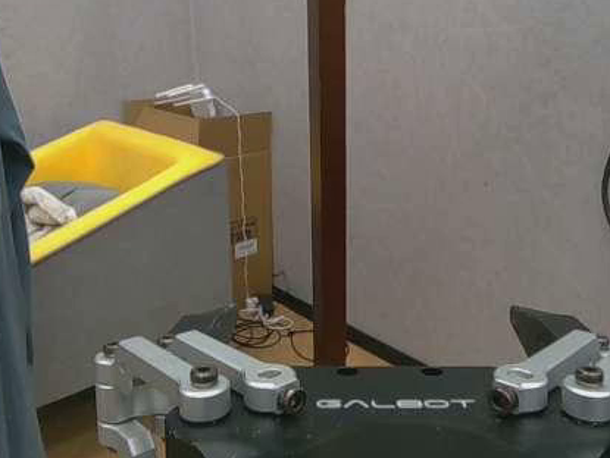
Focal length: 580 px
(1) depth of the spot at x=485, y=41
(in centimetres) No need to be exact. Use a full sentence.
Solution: The spot at x=485, y=41 sits 110 centimetres from the camera.
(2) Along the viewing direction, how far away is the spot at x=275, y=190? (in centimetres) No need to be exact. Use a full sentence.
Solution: From the lens, the spot at x=275, y=190 is about 176 centimetres away.
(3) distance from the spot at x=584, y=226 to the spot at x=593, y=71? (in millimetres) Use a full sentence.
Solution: The actual distance between the spot at x=584, y=226 and the spot at x=593, y=71 is close to 290 millimetres.
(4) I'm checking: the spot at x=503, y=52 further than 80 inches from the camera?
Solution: no
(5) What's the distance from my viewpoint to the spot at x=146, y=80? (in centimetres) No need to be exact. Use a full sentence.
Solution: Seen from the camera, the spot at x=146, y=80 lies at a depth of 186 centimetres.
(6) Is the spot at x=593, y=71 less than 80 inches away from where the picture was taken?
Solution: yes
